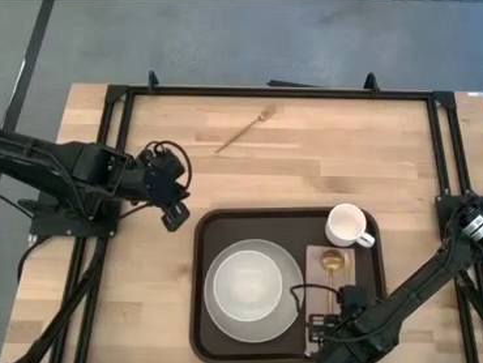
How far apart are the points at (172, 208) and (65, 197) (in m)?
0.268
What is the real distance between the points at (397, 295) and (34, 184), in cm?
71.6
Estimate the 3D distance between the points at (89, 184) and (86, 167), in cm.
2.9
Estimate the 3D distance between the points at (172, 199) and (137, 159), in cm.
12.0
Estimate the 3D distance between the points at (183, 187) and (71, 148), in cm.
26.6
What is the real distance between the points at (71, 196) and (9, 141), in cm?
23.6
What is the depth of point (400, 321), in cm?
65.9
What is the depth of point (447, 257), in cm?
64.3
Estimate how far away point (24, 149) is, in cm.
67.8
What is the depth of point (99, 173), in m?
0.683
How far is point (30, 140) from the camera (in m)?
0.685
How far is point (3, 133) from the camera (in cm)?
68.4
